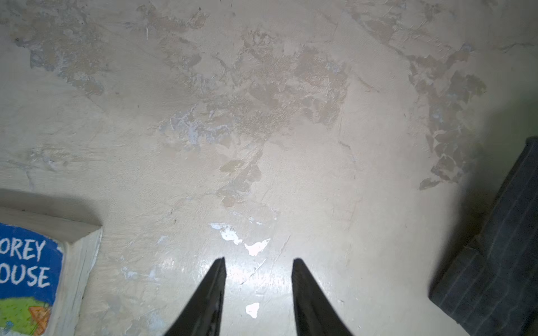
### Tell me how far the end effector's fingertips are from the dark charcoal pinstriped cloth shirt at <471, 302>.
31.9 cm

